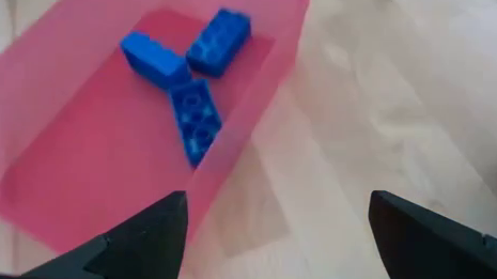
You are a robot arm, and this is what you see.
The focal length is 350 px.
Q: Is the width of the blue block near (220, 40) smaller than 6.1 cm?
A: yes
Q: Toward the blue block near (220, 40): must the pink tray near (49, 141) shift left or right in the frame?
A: right
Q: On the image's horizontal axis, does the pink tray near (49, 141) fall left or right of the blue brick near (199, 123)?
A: left
